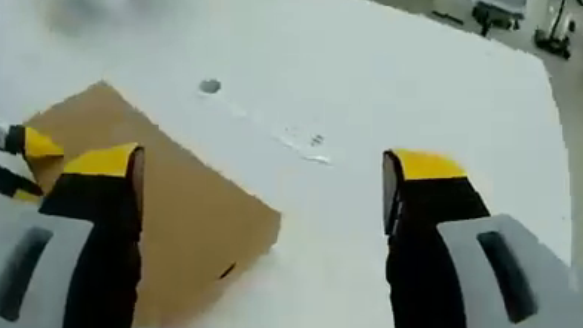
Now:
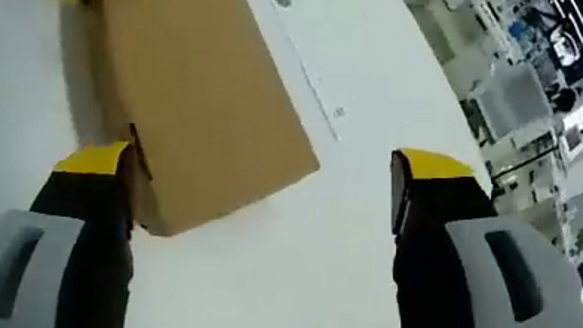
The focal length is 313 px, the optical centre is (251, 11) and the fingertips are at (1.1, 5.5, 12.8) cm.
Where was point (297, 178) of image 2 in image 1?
[274, 232]
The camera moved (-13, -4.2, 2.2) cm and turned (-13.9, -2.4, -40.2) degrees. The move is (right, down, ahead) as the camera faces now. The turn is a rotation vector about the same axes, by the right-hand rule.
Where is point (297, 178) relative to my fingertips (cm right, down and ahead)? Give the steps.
In image 1: (274, 232)
Lens distortion: too large to triangulate
Depth by eye ≈ 23.4 cm
Right of the camera ≈ 3.8 cm
Down from the camera ≈ 14.1 cm
From the fingertips = (right, down, depth) − fingertips = (3.8, 14.1, 23.4) − (1.1, 5.5, 12.8) = (2.7, 8.6, 10.6) cm
Is that point where the fingertips would close? no
